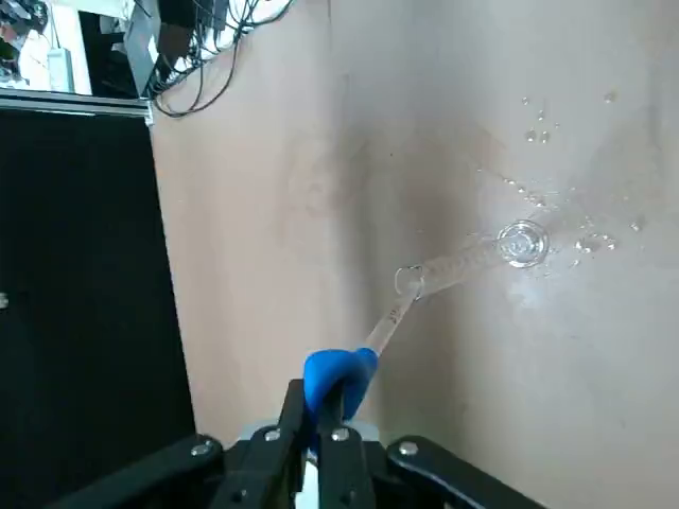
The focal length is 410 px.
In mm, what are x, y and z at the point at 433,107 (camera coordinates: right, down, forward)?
(128, -206, 568)

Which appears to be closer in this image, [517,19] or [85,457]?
[517,19]

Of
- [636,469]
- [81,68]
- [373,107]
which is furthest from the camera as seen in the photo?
[81,68]

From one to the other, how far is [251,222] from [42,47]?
78.93 inches

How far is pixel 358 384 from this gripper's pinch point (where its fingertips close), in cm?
1.8

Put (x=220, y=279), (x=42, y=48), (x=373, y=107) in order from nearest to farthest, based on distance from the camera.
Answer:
(x=373, y=107), (x=220, y=279), (x=42, y=48)

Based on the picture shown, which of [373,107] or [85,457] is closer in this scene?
[373,107]

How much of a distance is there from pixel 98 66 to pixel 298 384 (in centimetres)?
221.2

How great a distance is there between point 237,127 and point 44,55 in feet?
6.172

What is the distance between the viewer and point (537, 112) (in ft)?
1.548

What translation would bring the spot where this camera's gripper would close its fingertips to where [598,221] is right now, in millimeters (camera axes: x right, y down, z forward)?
(290, -93, 289)

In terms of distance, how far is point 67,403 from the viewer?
1149 millimetres

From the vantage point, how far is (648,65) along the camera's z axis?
394mm

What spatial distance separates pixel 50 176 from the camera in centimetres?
112.1

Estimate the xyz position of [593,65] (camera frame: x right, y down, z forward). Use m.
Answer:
(0.264, -0.200, 0.425)

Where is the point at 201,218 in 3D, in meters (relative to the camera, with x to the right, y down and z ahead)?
(-0.386, -0.103, 1.132)

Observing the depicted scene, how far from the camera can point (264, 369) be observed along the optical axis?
1.014 metres

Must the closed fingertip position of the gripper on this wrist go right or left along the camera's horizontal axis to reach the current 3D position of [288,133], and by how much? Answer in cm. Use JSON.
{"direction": "left", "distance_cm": 9.5}

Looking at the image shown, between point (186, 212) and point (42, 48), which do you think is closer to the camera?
point (186, 212)

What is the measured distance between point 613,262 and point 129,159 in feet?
4.249

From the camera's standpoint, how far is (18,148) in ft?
3.518

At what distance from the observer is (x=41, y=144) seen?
3.631 feet

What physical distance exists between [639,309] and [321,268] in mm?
507

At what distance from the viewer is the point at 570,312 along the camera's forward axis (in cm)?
48.1

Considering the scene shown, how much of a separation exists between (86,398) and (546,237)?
1282mm

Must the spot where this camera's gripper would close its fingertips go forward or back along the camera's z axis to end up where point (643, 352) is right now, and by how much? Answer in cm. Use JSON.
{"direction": "forward", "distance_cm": 27.9}

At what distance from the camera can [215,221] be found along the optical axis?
1.074 meters
